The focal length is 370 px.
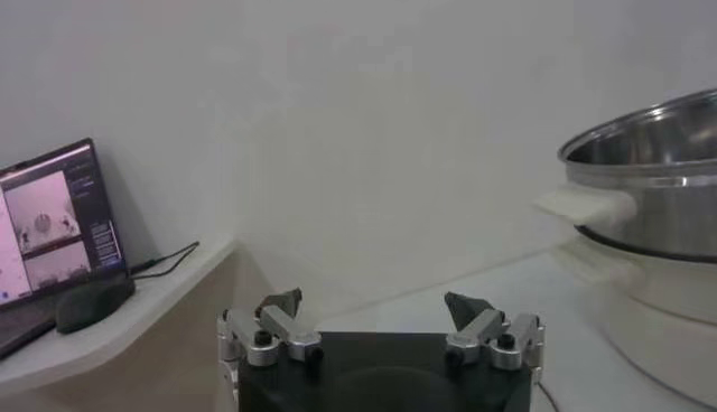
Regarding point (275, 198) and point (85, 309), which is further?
point (275, 198)

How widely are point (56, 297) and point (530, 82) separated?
2.774 feet

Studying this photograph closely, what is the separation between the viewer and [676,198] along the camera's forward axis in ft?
0.83

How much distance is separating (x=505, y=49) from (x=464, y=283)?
390 millimetres

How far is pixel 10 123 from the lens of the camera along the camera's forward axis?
652 millimetres

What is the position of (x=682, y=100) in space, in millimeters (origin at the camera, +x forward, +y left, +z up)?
(413, -365, 121)

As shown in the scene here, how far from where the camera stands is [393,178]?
63.7cm

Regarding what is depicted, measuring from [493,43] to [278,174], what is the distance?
0.41 m

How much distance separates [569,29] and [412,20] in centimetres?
24.1

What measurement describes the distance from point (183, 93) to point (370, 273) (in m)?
0.45

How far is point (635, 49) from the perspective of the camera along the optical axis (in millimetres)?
563

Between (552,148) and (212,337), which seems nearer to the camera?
(552,148)

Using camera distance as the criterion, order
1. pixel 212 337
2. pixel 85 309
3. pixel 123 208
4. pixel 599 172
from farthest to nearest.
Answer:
pixel 212 337, pixel 123 208, pixel 85 309, pixel 599 172

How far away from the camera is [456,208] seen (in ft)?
2.11

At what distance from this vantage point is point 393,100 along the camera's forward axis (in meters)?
0.61

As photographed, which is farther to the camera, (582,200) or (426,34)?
(426,34)

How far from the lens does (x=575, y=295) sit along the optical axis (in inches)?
20.14

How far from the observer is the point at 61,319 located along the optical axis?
0.43 metres

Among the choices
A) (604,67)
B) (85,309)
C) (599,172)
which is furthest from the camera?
(604,67)

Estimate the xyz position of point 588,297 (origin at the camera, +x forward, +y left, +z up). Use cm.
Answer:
(49.7, -31.0, -12.2)

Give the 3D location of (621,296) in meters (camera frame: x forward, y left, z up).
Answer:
(0.343, -0.245, -0.083)

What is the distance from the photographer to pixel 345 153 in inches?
24.89

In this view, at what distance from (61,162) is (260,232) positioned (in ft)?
1.18
